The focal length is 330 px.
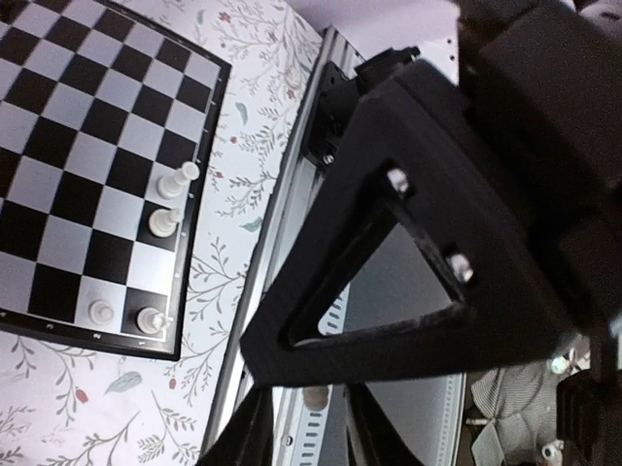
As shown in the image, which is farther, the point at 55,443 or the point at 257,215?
the point at 257,215

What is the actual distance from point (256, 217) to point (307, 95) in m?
0.201

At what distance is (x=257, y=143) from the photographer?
33.2 centimetres

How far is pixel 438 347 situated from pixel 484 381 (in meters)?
0.919

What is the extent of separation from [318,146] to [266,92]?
8.8 centimetres

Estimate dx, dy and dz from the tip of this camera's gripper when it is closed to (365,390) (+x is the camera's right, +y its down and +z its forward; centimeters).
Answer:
(1.6, -0.7, -1.0)

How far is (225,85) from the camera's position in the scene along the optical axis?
29.8cm

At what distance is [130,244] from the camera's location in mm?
203

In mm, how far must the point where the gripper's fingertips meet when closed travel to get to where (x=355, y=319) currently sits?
296

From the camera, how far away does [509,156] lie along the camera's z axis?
0.052 metres

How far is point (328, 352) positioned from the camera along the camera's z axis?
0.248ft

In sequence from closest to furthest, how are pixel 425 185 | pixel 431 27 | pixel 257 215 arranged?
pixel 425 185 → pixel 257 215 → pixel 431 27

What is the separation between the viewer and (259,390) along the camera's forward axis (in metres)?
0.085

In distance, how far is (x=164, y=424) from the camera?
20.0cm

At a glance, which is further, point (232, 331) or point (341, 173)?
point (232, 331)

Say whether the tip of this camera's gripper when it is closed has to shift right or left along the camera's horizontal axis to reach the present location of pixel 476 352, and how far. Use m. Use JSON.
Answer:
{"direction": "right", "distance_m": 0.032}

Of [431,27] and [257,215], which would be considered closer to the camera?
[257,215]

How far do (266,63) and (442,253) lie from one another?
380 mm

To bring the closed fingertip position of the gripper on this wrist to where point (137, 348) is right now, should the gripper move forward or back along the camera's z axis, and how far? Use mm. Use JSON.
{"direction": "forward", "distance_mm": 97}

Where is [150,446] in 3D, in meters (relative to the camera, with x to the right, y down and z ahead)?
(-0.115, 0.159, 0.187)

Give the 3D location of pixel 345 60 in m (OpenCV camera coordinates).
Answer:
(0.064, -0.287, 0.516)

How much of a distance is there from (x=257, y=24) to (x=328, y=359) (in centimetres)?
42.8

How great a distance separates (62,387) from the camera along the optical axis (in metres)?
0.157

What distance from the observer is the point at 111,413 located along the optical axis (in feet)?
0.577

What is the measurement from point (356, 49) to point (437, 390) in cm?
64.0

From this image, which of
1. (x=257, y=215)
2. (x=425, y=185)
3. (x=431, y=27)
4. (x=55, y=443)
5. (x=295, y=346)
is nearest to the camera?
(x=425, y=185)

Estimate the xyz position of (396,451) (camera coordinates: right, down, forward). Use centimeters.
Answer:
(1.9, 4.7, 5.8)
